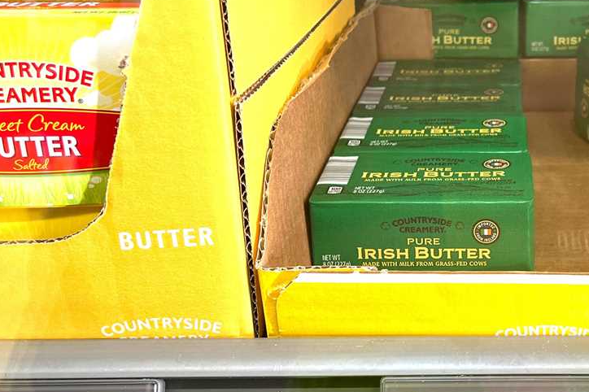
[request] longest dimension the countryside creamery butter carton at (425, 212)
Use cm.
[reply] 11
